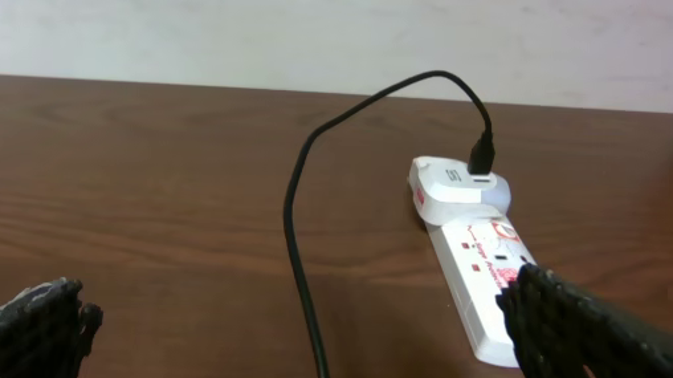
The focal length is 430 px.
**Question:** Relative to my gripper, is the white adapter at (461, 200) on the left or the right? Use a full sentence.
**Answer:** Relative to the end effector, the white adapter at (461, 200) falls on the right.

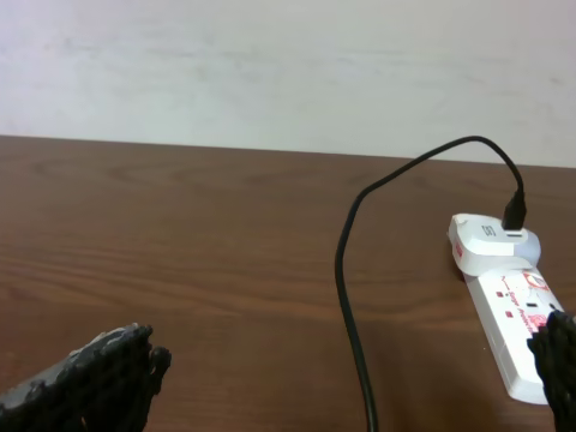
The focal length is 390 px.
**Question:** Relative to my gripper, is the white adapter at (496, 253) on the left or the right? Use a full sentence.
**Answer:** Relative to the end effector, the white adapter at (496, 253) falls on the right.

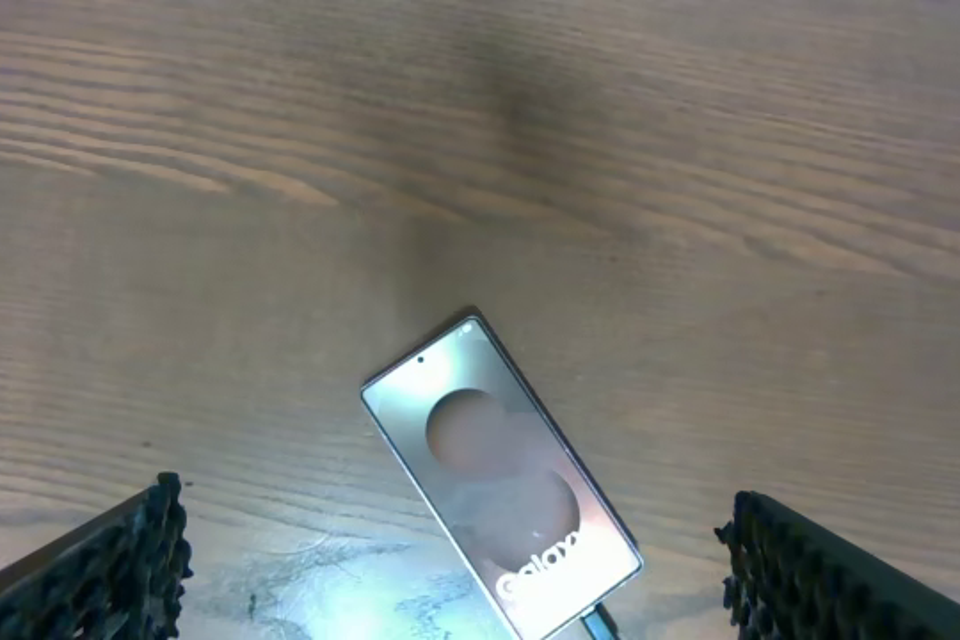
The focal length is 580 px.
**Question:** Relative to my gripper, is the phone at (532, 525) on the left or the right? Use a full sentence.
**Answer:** Relative to the end effector, the phone at (532, 525) falls on the right.

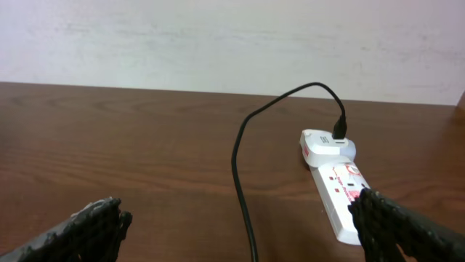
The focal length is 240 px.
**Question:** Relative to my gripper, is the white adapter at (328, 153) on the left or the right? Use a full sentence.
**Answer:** Relative to the end effector, the white adapter at (328, 153) falls on the right.

